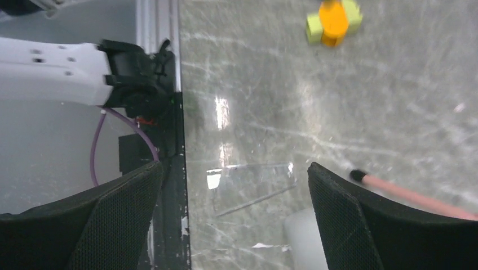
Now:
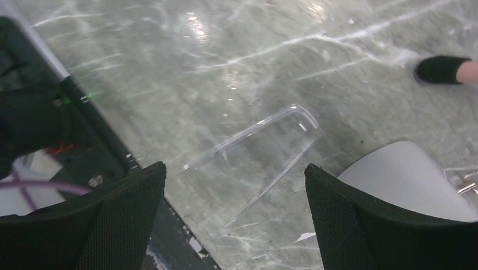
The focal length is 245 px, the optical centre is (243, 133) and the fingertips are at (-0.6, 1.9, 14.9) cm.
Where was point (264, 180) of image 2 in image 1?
[253, 197]
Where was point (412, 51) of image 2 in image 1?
[351, 164]
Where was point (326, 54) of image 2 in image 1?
[314, 147]
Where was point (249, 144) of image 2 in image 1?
[255, 172]
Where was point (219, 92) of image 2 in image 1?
[255, 139]
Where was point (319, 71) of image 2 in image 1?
[308, 153]
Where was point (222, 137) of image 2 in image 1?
[243, 162]
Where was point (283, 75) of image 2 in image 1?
[291, 146]
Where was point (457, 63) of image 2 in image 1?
[364, 175]
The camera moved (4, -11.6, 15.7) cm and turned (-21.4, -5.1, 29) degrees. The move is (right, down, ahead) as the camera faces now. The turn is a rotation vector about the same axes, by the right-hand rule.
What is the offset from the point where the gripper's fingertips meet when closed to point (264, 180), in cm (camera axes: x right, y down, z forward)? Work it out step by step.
In image 1: (253, 197)
Lens distortion: small
Without the rotation = (253, 197) rotated by (21.4, 5.1, -29) degrees = (281, 90)
Shift in y = 90 - 180 = -90 px
Pixels from centre = 90 - 133 = -43 px
Depth = (focal length · move down - pixels from centre · move ahead) / shift = (245 · (-11.6) - (-43) · 15.7) / (-90) = (-2842 - (-675.1)) / (-90) = -2166.9 / (-90) = 24.1 cm
Right of the camera = (x - centre x) · depth / focal length = (264 - 243) · 24.1 / 245 = 2.1 cm
Down from the camera = (y - centre y) · depth / focal length = (180 - 133) · 24.1 / 245 = 4.6 cm
From the fingertips = (right, down, depth) - fingertips = (2.1, 4.6, 24.1) - (-0.6, 1.9, 14.9) = (2.7, 2.7, 9.2) cm
Between the fingers? no
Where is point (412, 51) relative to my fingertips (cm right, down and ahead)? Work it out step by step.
In image 1: (351, 164)
Lens distortion: small
Without the rotation = (351, 164) rotated by (21.4, 5.1, -29) degrees = (363, 4)
Shift in x = 363 - 412 = -49 px
Pixels from centre = 363 - 243 = 120 px
Depth = (focal length · move right - pixels from centre · move ahead) / shift = (245 · 4 - 120 · 15.7) / (-49) = (980 - 1884) / (-49) = -904 / (-49) = 18.4 cm
Right of the camera ≈ 12.8 cm
Down from the camera ≈ -6.3 cm
From the fingertips = (right, down, depth) - fingertips = (12.8, -6.3, 18.4) - (-0.6, 1.9, 14.9) = (13.4, -8.2, 3.5) cm
Between the fingers? no
